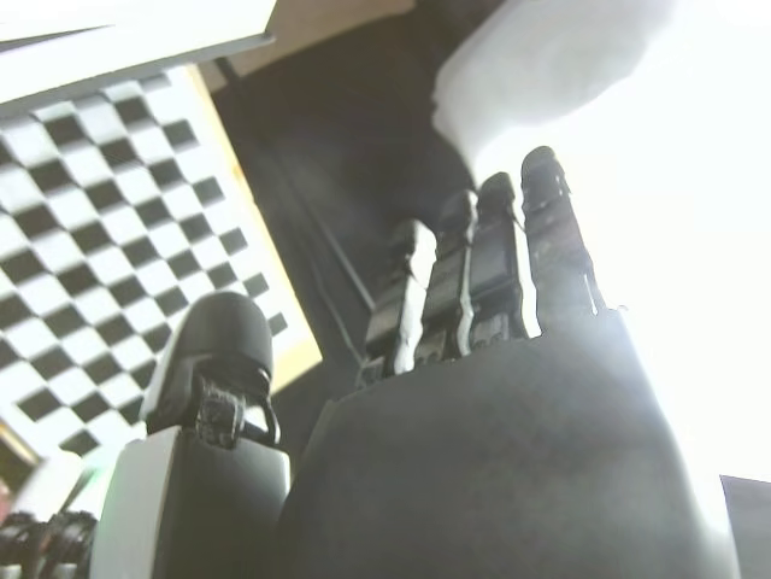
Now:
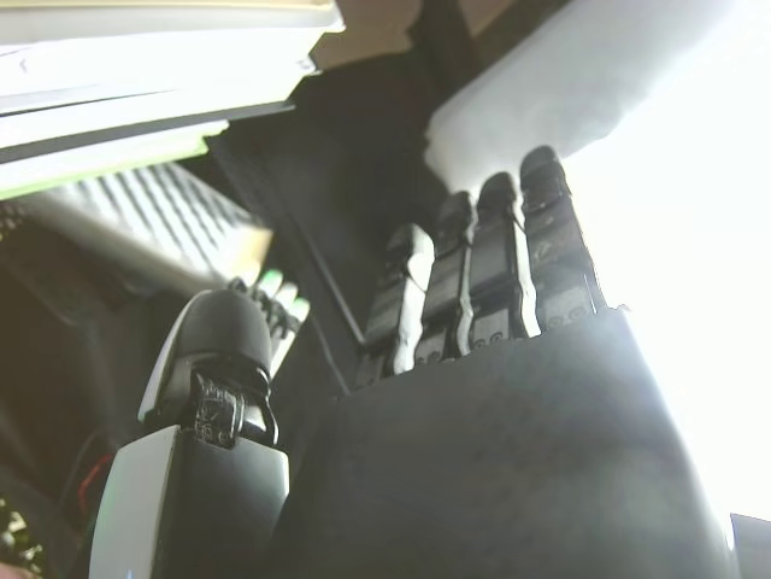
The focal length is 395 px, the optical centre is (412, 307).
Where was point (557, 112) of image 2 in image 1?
[575, 52]
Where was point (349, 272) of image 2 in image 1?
[365, 253]
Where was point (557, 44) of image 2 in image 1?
out of view
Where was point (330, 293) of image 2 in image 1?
[348, 277]
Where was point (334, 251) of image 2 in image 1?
[347, 233]
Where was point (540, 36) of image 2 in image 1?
out of view
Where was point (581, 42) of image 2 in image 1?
out of view
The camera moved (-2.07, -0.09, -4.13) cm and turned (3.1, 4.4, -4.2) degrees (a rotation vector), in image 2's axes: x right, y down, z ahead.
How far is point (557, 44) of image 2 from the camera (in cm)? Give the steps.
Same point in image 1: out of view, so can't triangulate
Depth by eye ~ 55.7 cm
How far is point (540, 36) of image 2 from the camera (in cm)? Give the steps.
Same point in image 1: out of view, so can't triangulate
Depth by eye ~ 56.6 cm
